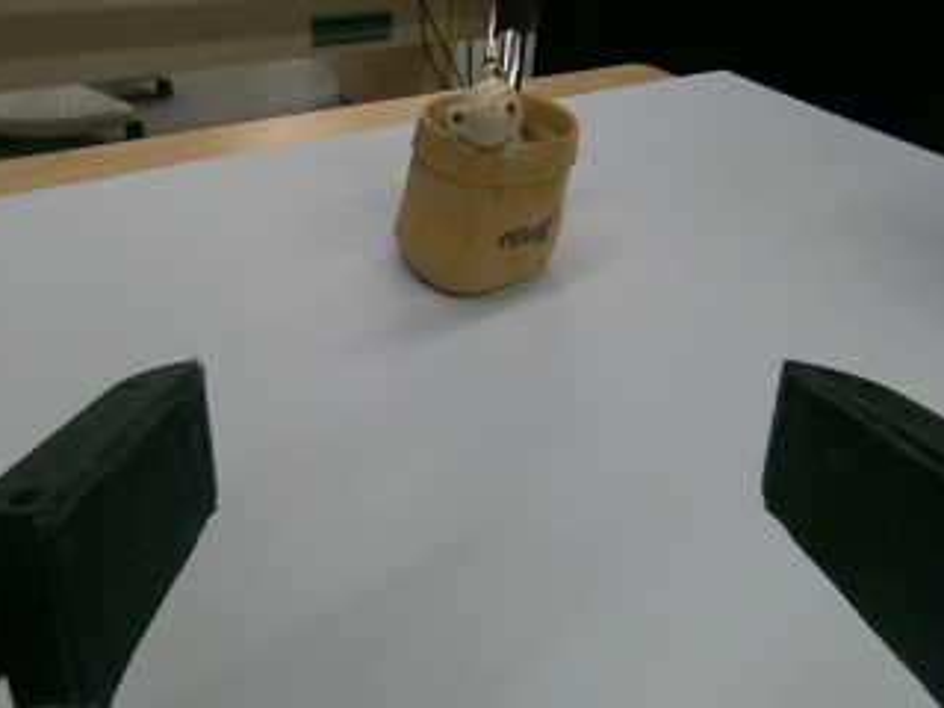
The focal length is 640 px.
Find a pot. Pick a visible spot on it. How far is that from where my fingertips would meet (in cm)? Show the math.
Where the fingertips would meet: pixel (477, 396), depth ≈ 11.4 cm
Pot: pixel (485, 202), depth ≈ 28.6 cm
Ahead = object depth - fingertip depth = 28.6 - 11.4 = 17.2 cm
Right of the fingertips ≈ 1.8 cm
Down from the fingertips ≈ -7.5 cm
Distance = sqrt(ahead^2 + right^2 + down^2) = sqrt(17.2^2 + 1.8^2 + (-7.5)^2) = 18.9 cm
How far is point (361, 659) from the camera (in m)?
0.183
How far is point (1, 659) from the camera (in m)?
0.061
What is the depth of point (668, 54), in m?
1.369
